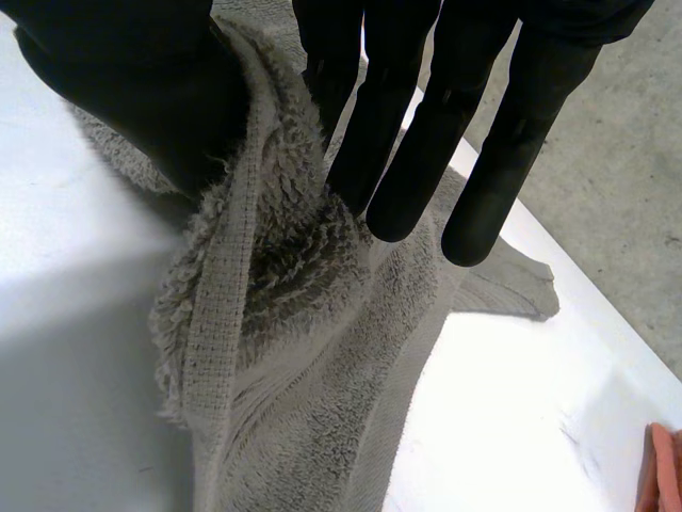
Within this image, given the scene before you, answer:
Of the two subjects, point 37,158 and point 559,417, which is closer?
point 37,158

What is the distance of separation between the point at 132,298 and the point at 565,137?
0.603m

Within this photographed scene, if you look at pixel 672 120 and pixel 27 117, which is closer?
pixel 27 117

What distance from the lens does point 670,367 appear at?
560 mm

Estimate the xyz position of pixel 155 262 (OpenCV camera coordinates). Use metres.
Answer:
(-0.068, 0.004, 0.156)

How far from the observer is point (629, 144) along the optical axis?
0.535 m

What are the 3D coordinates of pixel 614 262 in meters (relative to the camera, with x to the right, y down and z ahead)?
(0.381, 0.014, 0.572)

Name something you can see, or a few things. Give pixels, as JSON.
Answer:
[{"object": "towel", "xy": [277, 320]}]

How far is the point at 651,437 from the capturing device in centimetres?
33.6

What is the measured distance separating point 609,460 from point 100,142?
1.169ft

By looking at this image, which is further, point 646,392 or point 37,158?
point 646,392

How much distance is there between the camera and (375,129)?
0.129 meters

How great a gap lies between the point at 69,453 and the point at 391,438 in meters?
0.113

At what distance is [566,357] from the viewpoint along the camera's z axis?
348 mm

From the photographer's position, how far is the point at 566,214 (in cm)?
59.2

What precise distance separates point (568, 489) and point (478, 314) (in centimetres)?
11.4

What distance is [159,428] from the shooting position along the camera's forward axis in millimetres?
125

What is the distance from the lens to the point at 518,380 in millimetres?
274
